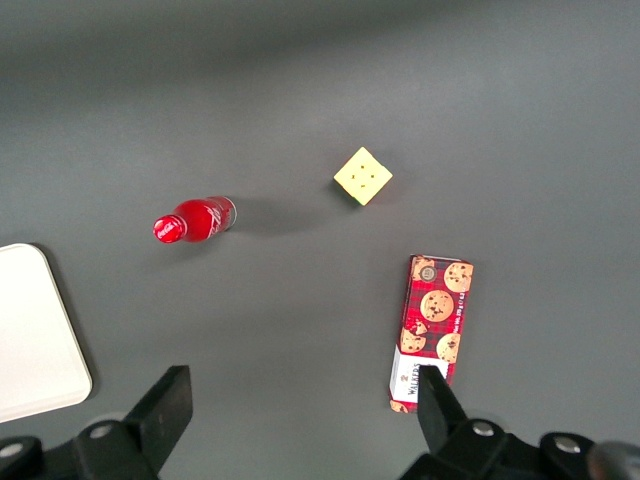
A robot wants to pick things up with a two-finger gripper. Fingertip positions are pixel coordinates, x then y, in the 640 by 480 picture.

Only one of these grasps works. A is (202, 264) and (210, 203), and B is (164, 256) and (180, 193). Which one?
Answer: B

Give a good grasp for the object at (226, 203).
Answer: [[174, 257], [186, 197]]

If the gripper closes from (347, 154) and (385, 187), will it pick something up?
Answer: Yes

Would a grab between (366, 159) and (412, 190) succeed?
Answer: No

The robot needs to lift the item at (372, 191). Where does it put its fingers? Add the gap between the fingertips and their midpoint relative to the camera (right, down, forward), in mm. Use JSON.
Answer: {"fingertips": [[341, 157], [380, 196]], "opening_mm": 76, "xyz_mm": [51, -89, 543]}

